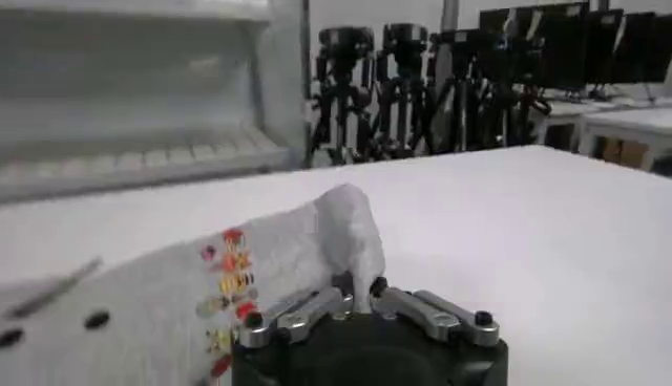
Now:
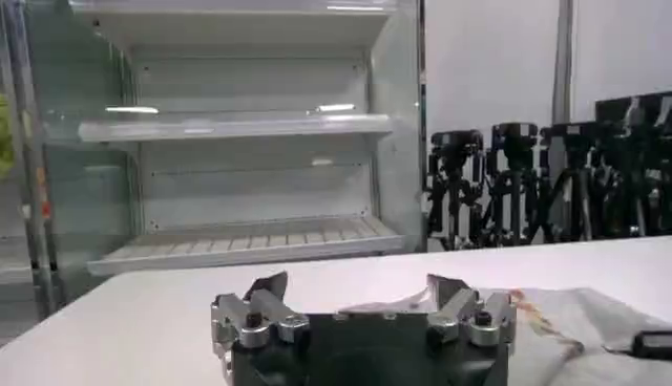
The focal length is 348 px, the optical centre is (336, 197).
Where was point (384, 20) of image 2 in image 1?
out of view
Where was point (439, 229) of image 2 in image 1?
[327, 140]
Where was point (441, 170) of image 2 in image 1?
[329, 74]
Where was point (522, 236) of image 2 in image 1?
[406, 146]
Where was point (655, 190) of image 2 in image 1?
[519, 102]
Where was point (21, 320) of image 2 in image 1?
out of view
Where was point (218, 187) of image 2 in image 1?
[38, 86]
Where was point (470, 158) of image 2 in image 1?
[360, 61]
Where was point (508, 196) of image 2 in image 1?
[396, 105]
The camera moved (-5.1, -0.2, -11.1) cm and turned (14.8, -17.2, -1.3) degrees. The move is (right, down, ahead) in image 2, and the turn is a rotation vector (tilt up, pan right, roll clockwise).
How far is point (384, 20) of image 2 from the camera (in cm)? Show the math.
In image 1: out of view, so can't triangulate
Depth by eye ≈ 111.1 cm
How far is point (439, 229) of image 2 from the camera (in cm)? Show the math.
In image 1: (327, 140)
Lens distortion: small
Corrected for the turn = (327, 140) rotated by (-14.8, 17.2, 1.3) degrees = (434, 232)
Shift in x = 434 - 439 = -5 px, too small to triangulate
Depth by eye ≈ 128.6 cm
